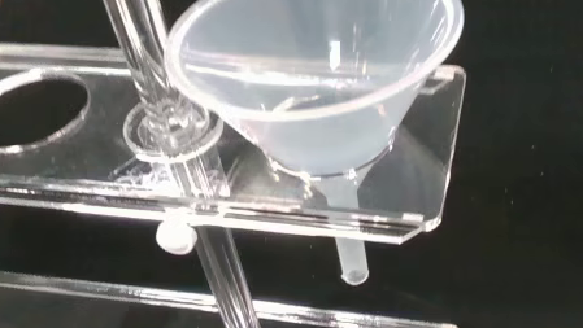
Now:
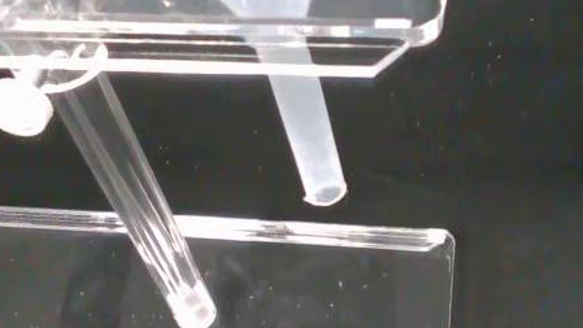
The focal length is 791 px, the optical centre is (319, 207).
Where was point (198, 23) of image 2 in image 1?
[297, 207]
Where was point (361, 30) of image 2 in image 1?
[393, 219]
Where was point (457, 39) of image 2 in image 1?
[476, 171]
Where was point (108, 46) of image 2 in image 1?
[245, 214]
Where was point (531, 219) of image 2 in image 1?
[524, 322]
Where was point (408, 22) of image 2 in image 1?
[422, 217]
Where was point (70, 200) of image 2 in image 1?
[164, 280]
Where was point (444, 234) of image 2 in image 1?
out of view
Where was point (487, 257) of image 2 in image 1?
out of view
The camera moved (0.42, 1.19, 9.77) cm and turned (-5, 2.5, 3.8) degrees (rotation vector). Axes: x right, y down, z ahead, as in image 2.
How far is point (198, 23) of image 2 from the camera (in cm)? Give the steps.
In image 1: (297, 207)
Lens distortion: small
Corrected for the turn = (297, 207) rotated by (5, -2.5, -3.8) degrees = (260, 140)
Disparity in y = 140 - 23 = 117 px
Pixels from centre = 140 - 207 = -67 px
Depth = (focal length × move down - pixels from centre × move ahead) / disparity = (791 × 1.19 - (-67) × 9.77) / 117 = (941.29 - (-654.59)) / 117 = 1595.88 / 117 = 13.6 cm
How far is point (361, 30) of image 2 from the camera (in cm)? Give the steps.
In image 1: (393, 219)
Lens distortion: small
Corrected for the turn = (393, 219) rotated by (5, -2.5, -3.8) degrees = (357, 146)
Disparity in y = 146 - 30 = 116 px
Pixels from centre = 146 - 207 = -61 px
Depth = (focal length × move down - pixels from centre × move ahead) / disparity = (791 × 1.19 - (-61) × 9.77) / 116 = (941.29 - (-595.97)) / 116 = 1537.26 / 116 = 13.3 cm
